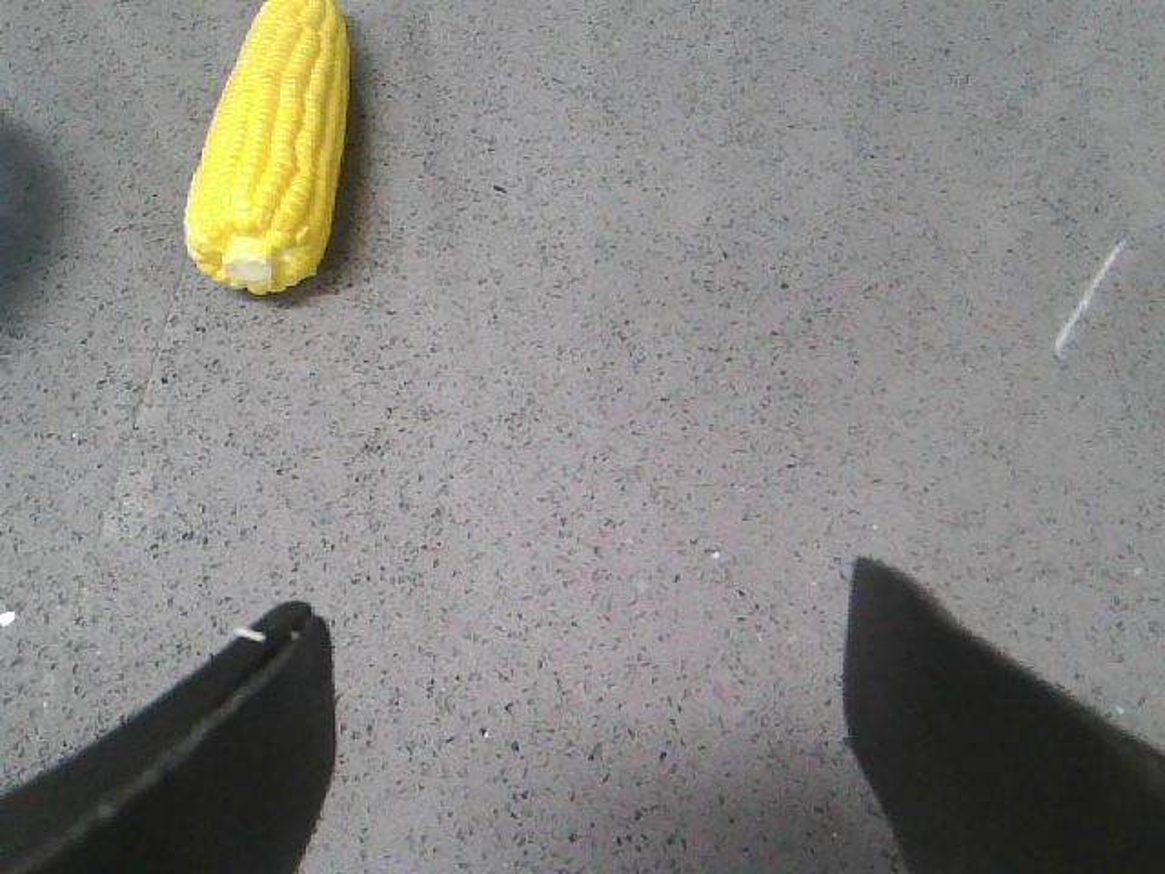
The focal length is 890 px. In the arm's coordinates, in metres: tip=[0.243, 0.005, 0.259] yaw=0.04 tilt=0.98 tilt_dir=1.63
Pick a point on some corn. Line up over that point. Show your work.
Corn: pixel (273, 137)
Spot straight below the gripper: (616, 869)
Offset right in the image ~ -0.118 m
Offset up in the image ~ 0.236 m
Image right, in the arm's axes = (cos(yaw), sin(yaw)) = (cos(0.04), sin(0.04)) = (0.999, 0.040)
Image up, in the arm's axes = (-sin(yaw), cos(yaw)) = (-0.040, 0.999)
Move = offset right * image right + offset up * image up = -0.118 * (0.999, 0.040) + 0.236 * (-0.040, 0.999) = (-0.127, 0.231) m
New position = tip + move = (0.243, 0.005) + (-0.127, 0.231) = (0.116, 0.236) m
Distance to move = sqrt((-0.127)**2 + 0.231**2) = 0.264 m
Already lined up (within 0.02 m)? 0.264 >= 0.02, so no
